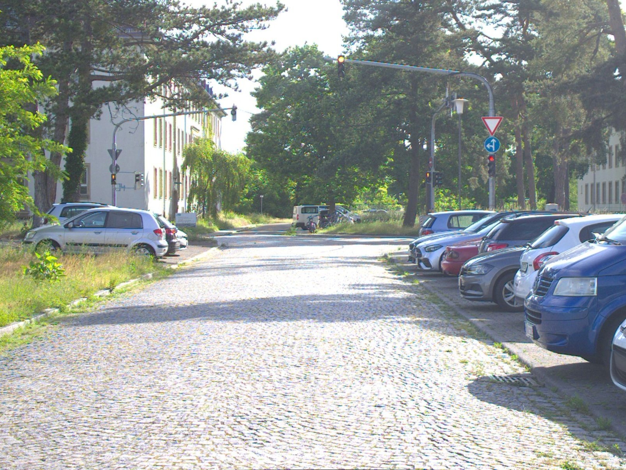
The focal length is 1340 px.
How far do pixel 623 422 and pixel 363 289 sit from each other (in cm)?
1518

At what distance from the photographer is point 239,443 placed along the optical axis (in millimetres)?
8877

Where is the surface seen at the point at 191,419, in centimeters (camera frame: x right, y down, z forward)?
(-87, 132, 966)

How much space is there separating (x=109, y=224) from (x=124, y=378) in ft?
77.8

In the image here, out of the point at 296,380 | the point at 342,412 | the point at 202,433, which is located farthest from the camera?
the point at 296,380

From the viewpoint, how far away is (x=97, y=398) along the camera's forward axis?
10709mm

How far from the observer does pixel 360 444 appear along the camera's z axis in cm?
889

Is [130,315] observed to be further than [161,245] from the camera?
No

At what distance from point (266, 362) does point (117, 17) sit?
41.0 meters

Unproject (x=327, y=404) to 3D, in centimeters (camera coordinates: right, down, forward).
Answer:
(11, 131, 1046)

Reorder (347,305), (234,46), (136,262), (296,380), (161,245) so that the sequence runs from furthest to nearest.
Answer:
(234,46), (161,245), (136,262), (347,305), (296,380)

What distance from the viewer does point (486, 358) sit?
14.5 metres

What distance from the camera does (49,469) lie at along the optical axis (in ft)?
25.8

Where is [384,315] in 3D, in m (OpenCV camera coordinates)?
(1.03, 1.14, 19.29)

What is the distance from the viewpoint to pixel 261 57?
180ft

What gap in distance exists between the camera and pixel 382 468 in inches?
318

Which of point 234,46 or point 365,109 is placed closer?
point 234,46

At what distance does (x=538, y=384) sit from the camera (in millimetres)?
12564

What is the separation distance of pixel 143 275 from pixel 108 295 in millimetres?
5806

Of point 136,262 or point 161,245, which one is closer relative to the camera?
point 136,262

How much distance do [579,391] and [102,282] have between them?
13764 mm

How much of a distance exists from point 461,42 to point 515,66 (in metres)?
4.76

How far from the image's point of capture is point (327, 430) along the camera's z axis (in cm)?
932
